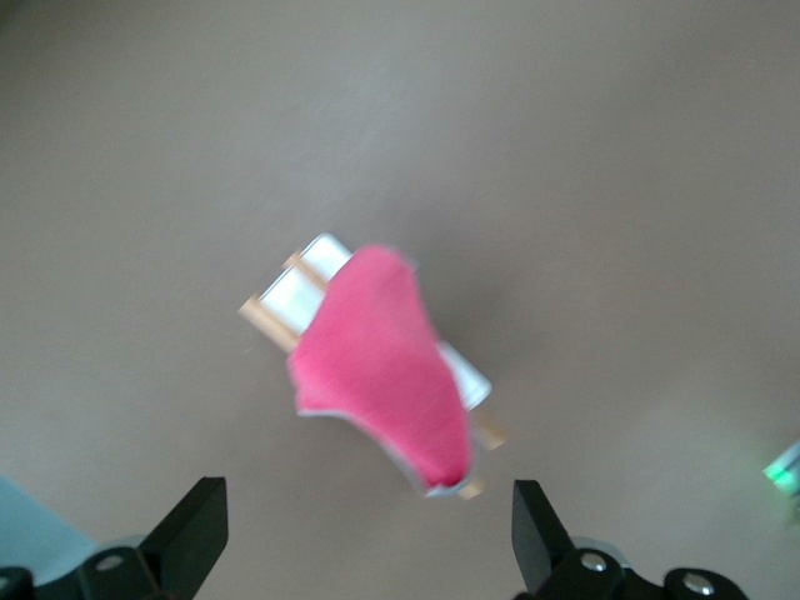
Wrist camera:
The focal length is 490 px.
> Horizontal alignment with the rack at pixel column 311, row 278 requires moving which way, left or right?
Left.
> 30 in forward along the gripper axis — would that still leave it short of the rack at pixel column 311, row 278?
No.
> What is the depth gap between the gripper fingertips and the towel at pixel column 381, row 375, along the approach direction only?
7.2 in.
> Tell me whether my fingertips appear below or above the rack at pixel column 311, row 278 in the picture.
Below.
